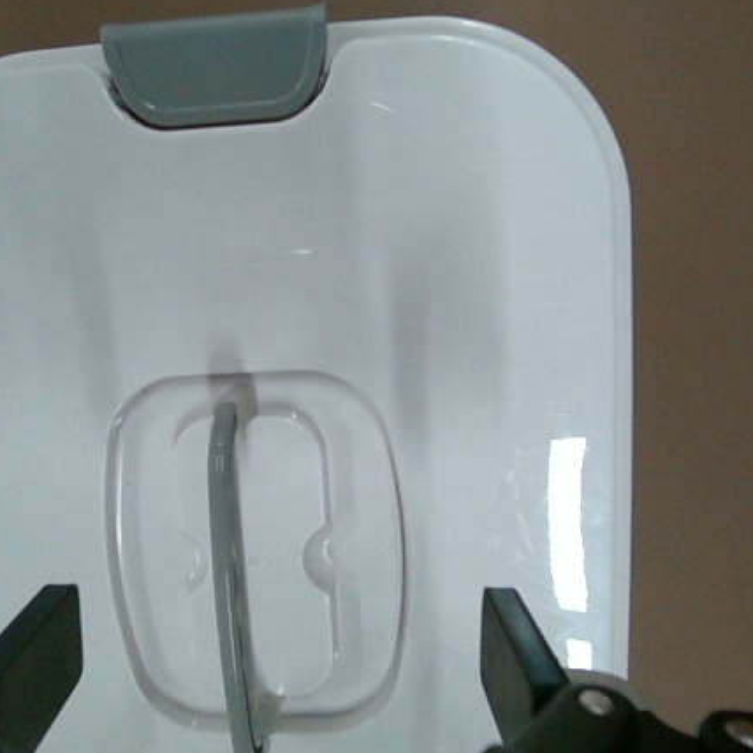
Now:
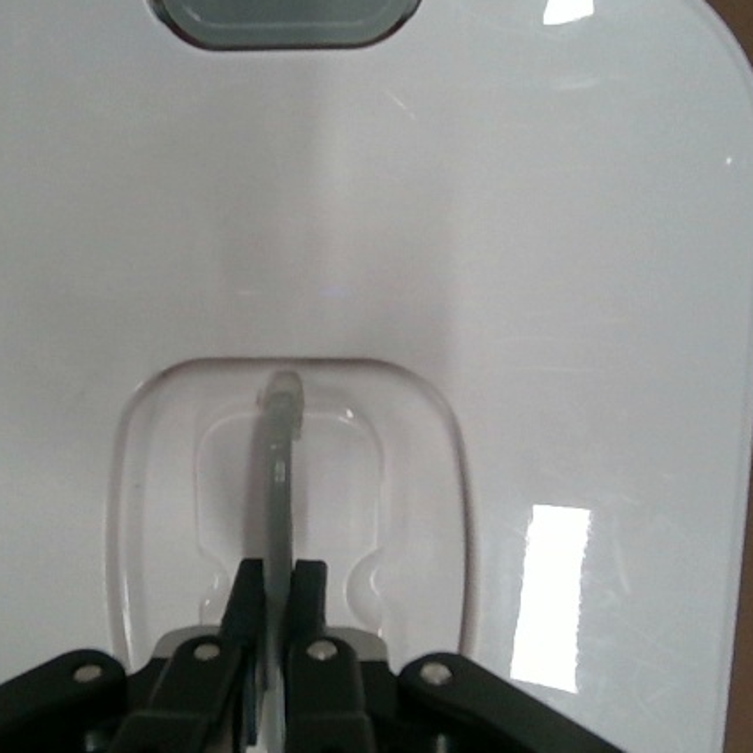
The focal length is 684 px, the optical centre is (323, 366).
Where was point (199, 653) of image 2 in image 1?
on the gripper
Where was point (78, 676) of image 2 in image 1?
on the gripper
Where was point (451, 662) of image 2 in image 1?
on the gripper
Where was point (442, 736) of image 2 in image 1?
on the gripper
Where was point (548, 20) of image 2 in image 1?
moved
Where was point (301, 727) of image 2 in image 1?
on the gripper
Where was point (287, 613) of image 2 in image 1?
on the gripper
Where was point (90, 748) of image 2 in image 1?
on the gripper
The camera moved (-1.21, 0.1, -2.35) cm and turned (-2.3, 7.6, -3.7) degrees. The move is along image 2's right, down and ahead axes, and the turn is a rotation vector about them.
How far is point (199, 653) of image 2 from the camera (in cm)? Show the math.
Match in image 1: it moves with the camera, so can't triangulate
Depth ≈ 11.8 cm
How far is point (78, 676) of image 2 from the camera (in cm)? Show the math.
Match in image 1: it moves with the camera, so can't triangulate
Depth ≈ 10.9 cm
